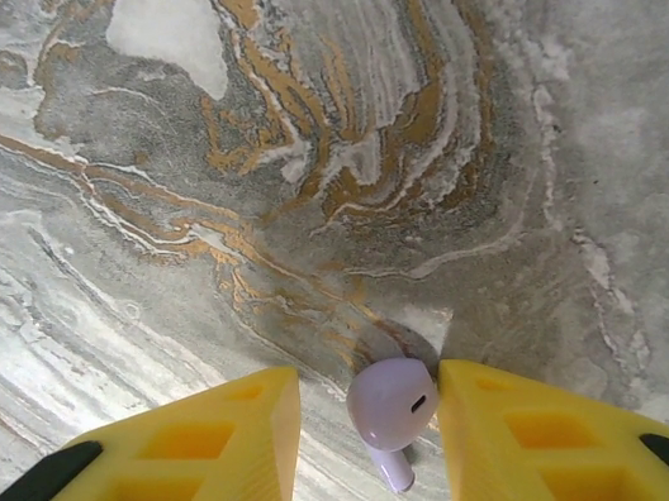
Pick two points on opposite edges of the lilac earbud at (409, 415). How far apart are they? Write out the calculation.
Real span ~ 1.5 cm
Edge pixels: (363, 441), (438, 400)
Span in the image = sqrt((438 - 363)**2 + (441 - 400)**2) = 85 px
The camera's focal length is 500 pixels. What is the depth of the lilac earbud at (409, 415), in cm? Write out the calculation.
Distance = focal length * real span / span in the image = 500 * 1.5 / 85 = 8.8 cm
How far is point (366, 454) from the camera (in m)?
0.105
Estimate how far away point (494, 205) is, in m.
0.078
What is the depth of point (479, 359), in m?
0.090
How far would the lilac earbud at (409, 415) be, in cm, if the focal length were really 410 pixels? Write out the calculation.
Distance = focal length * real span / span in the image = 410 * 1.5 / 85 = 7.2 cm
